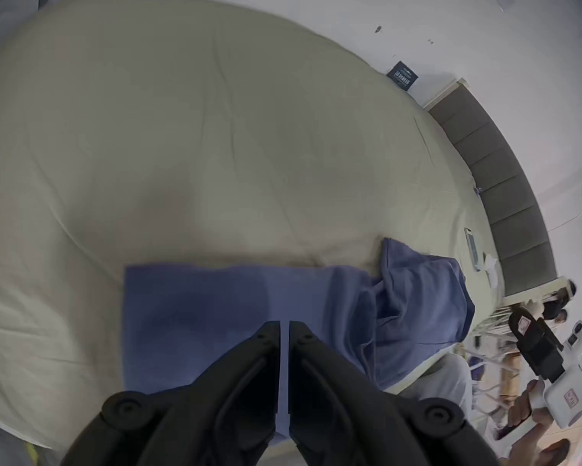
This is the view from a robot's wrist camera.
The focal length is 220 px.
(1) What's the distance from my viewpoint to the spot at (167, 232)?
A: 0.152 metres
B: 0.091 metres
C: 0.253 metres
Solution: A
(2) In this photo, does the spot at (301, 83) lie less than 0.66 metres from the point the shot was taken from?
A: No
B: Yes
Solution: B
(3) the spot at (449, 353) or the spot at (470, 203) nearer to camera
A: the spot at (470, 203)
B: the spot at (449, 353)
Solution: B
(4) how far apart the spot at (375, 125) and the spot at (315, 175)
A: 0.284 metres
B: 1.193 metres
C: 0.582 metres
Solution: A
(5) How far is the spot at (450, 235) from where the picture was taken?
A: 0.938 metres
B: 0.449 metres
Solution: B
